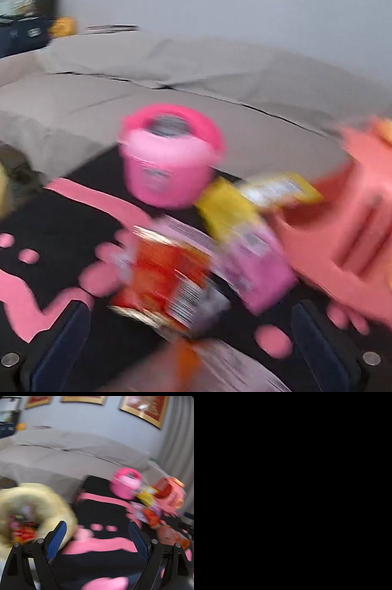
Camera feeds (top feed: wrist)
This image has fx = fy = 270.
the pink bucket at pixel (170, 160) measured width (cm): 12.9
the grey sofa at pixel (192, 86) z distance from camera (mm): 1072
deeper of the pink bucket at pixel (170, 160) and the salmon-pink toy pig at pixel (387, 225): pink bucket
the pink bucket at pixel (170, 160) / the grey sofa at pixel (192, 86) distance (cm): 96.8
